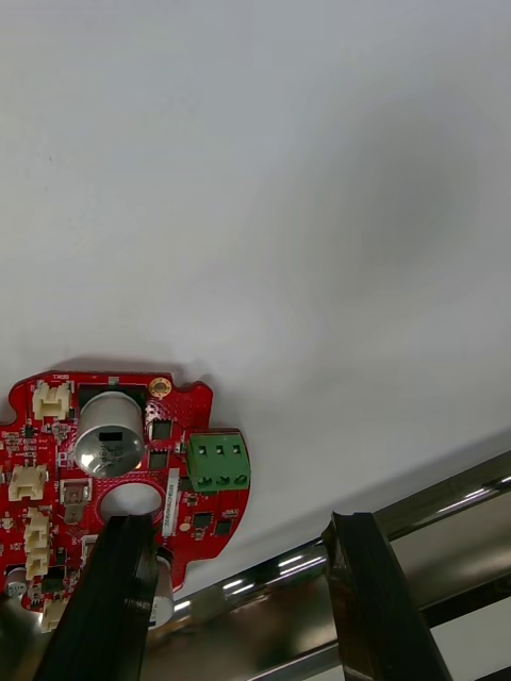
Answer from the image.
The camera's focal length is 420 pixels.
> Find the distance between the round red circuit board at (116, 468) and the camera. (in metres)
0.099 metres
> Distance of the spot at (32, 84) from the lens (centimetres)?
9.1 centimetres
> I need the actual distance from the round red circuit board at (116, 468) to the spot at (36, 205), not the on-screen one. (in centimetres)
6.5 centimetres
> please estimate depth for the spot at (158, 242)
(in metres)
0.106 metres
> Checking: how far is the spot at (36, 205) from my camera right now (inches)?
3.9 inches
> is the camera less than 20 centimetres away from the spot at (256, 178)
Yes
